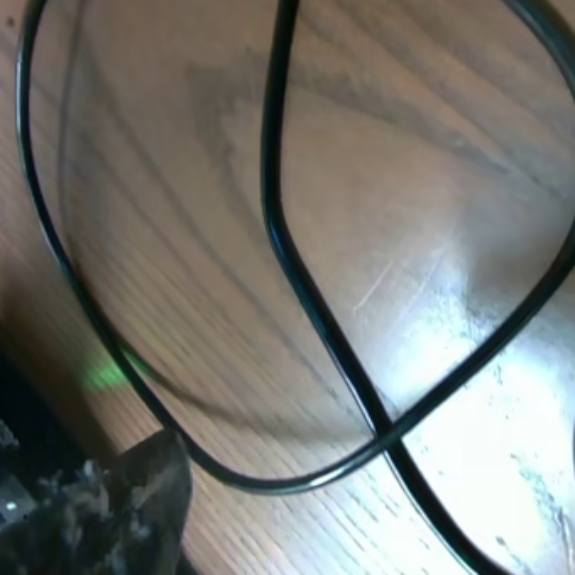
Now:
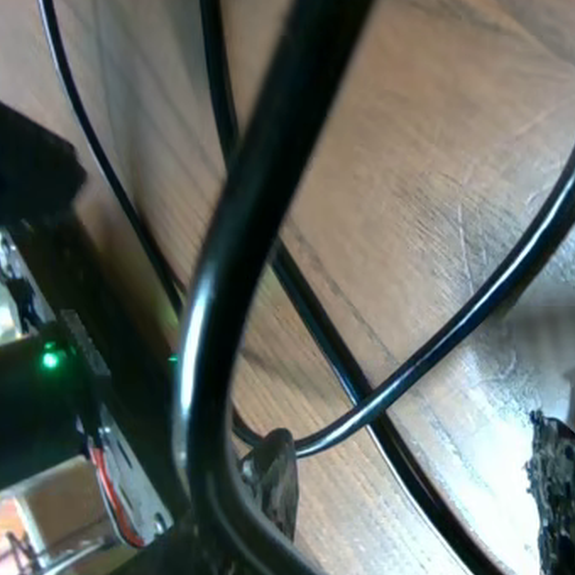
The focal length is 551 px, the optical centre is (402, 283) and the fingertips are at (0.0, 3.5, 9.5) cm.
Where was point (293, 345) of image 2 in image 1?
[274, 398]
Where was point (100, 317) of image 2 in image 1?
out of view
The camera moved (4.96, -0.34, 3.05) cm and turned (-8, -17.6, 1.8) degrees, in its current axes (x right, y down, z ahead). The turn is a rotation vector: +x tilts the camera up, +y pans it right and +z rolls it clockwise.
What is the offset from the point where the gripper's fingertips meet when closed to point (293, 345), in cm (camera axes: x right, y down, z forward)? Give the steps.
In image 1: (274, 398)
Lens distortion: small
With the camera's turn undone = (274, 398) rotated by (8, 17.6, -1.8) degrees = (449, 318)
Parallax in x = 449 − 293 = 156 px
Pixels from centre = 449 − 402 = 47 px
Depth = (focal length × move right − pixels from centre × move ahead) / parallax = (551 × 4.96 − 47 × 3.05) / 156 = (2732.96 − 143.35) / 156 = 2589.61 / 156 = 16.6 cm
Right of the camera = (x − centre x) × depth / focal length = (293 − 402) × 16.6 / 551 = -3.3 cm
Down from the camera = (y − centre y) × depth / focal length = (345 − 283) × 16.6 / 551 = 1.9 cm
From the fingertips = (right, down, depth) − fingertips = (-3.3, 1.9, 16.6) − (0.0, 3.5, 9.5) = (-3.3, -1.6, 7.1) cm
Between the fingers? no
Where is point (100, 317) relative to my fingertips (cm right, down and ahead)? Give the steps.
In image 1: out of view, so can't triangulate
Estimated depth ≈ 26.5 cm
Right of the camera ≈ -14.7 cm
Down from the camera ≈ 1.6 cm
From the fingertips = (right, down, depth) − fingertips = (-14.7, 1.6, 26.5) − (0.0, 3.5, 9.5) = (-14.7, -1.9, 17.0) cm
Between the fingers? no
